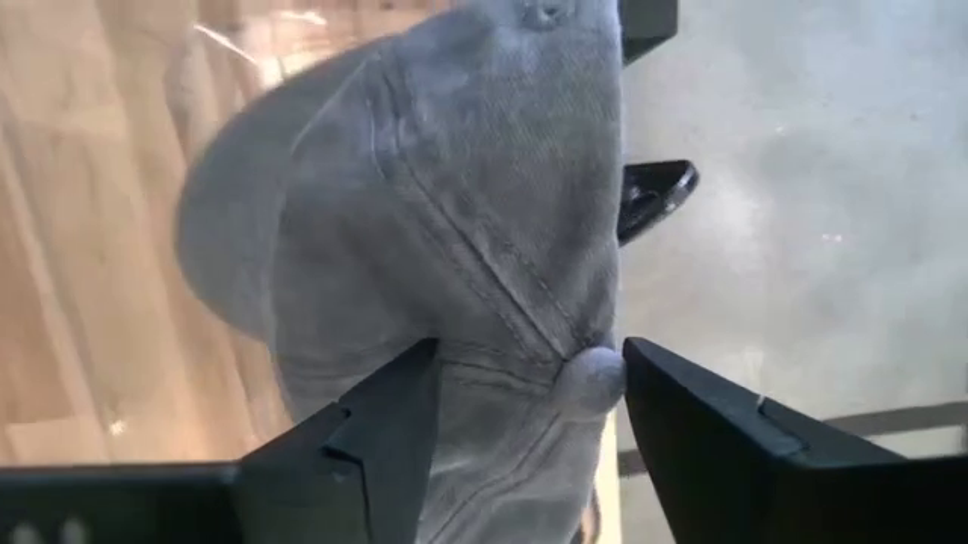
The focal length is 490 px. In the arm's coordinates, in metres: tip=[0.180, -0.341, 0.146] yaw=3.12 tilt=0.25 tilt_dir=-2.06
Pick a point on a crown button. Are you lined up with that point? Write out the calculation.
Crown button: pixel (595, 375)
Going straight down, the gripper lands at: (537, 356)
Offset right in the picture ≈ 0.009 m
Offset up in the picture ≈ 0.000 m
Picture right, in the arm's axes = (cos(yaw), sin(yaw)) = (cos(3.12), sin(3.12)) = (-1.000, 0.022)
Picture up, in the arm's axes = (-sin(yaw), cos(yaw)) = (-0.022, -1.000)
Move = offset right · picture right + offset up · picture up = 0.009 · (-1.000, 0.022) + 0.000 · (-0.022, -1.000) = (-0.009, 0.000) m
Goal = tip + move = (0.180, -0.341) + (-0.009, 0.000) = (0.171, -0.341) m
Length of the move = √((-0.009)² + 0.000²) = 0.009 m
Lined up (within 0.02 m)? 0.009 < 0.02, so yes
